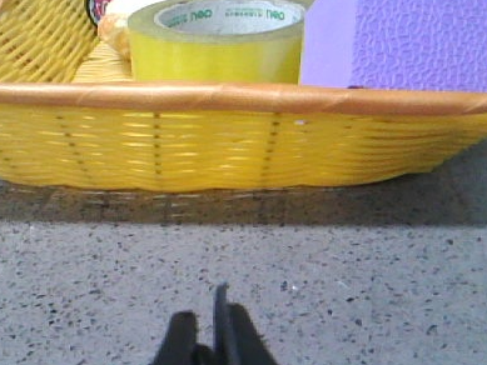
To reach the purple block @ (401, 20), the yellow basket @ (73, 124) would have to move horizontally in the image, toward the right.
Vertical direction of the purple block @ (401, 20) from the yellow basket @ (73, 124) in the frame: up
